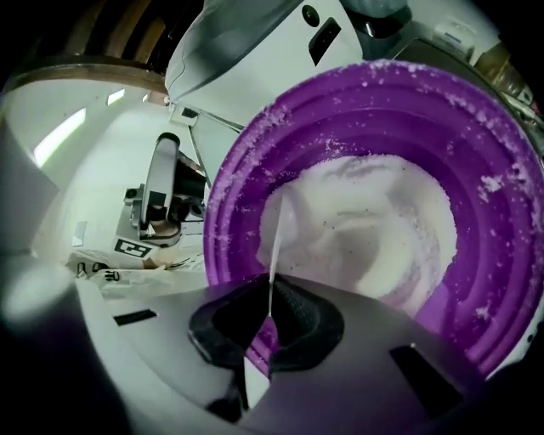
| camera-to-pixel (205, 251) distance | 8.0 centimetres |
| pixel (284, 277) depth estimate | 9.4 centimetres |
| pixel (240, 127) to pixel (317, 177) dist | 42.7 centimetres |
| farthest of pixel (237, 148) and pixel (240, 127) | pixel (240, 127) |
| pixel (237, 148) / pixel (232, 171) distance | 1.3 centimetres |
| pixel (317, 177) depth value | 10.2 centimetres |
